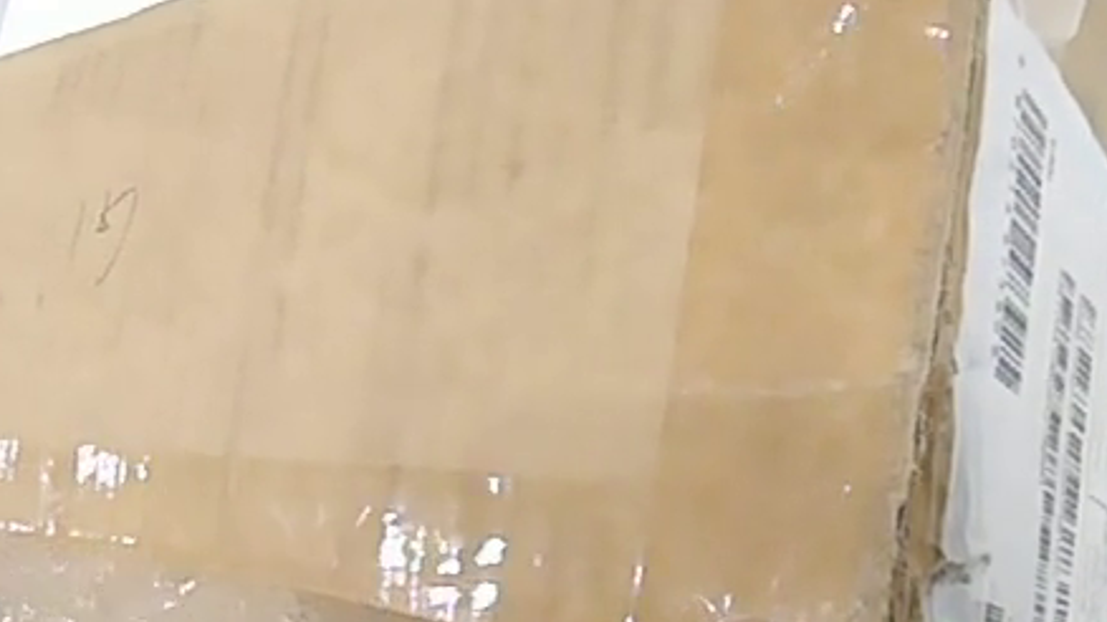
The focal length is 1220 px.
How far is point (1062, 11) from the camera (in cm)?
13.0
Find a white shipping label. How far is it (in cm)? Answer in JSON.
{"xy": [1032, 610], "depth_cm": 13.7}
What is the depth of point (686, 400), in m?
0.13
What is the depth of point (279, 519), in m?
0.16
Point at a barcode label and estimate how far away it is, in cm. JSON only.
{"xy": [1032, 120], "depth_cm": 12.5}
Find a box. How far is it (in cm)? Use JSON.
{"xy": [494, 453], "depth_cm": 14.3}
